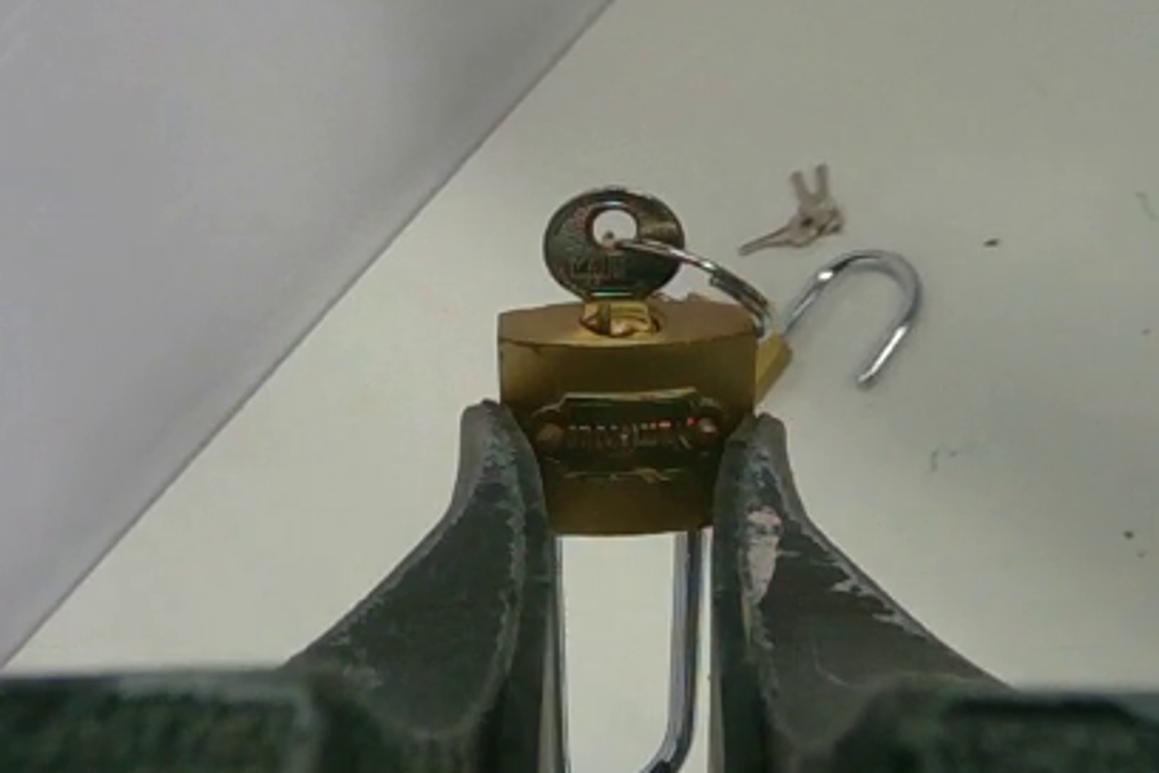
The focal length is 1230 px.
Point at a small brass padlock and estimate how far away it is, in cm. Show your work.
Location: (629, 365)
Opposite edges: (501, 360), (757, 360)
Size in the image = 757 − 501 = 256 px
Actual size ≈ 2.9 cm
Depth = focal length × actual size / size in the image = 1230 × 2.9 / 256 = 13.9 cm
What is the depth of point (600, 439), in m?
0.136
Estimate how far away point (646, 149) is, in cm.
68.7
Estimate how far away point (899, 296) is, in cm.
54.1
